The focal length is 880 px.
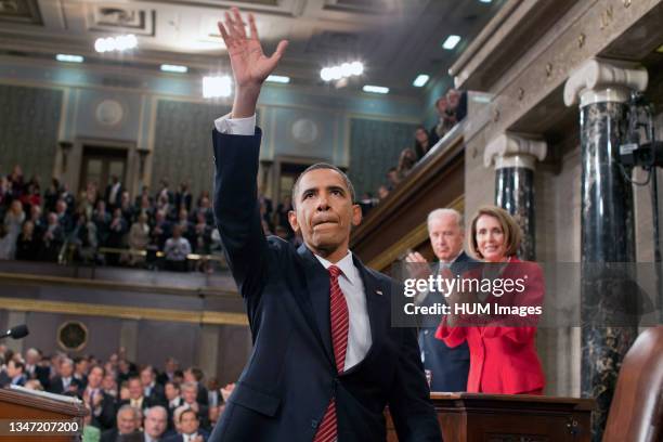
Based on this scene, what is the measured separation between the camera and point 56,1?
15.9 meters

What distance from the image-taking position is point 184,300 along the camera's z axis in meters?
15.6

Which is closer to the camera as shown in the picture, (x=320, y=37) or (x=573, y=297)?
(x=573, y=297)

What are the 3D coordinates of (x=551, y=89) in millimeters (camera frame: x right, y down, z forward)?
(1472, -879, 5863)

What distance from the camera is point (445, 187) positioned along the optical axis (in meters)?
8.83

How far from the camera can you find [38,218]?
1507 cm

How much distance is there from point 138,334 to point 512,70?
10.6 metres

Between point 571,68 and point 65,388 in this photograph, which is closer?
point 571,68

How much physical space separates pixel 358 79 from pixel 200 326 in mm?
6338

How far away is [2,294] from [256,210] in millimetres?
13766

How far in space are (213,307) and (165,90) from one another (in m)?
5.56

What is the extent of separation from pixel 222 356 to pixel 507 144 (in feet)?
33.0

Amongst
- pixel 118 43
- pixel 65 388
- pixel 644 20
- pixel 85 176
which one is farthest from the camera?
pixel 85 176

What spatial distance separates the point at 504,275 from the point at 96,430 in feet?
17.6

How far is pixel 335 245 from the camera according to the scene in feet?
6.97

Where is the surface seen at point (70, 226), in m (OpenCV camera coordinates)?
(-4.53, 0.10, 15.28)

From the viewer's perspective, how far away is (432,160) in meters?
8.81

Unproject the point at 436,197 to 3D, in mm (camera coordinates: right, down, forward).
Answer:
(1093, -243, 9180)

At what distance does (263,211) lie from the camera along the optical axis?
1597 cm

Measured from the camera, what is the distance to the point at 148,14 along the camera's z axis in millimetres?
16219

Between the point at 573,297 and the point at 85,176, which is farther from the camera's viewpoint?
the point at 85,176

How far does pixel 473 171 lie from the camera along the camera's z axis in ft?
23.9

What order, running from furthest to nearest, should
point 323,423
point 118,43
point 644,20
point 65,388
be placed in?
1. point 118,43
2. point 65,388
3. point 644,20
4. point 323,423
